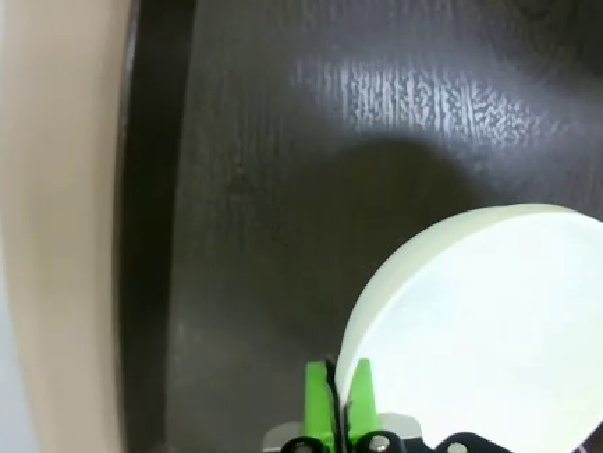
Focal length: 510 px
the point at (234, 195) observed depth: 196 millimeters
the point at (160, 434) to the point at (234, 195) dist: 127 millimeters
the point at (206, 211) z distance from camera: 196 millimeters
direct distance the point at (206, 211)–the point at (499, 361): 123 millimeters
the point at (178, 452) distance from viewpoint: 238 millimeters
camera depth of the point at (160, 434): 229 millimeters
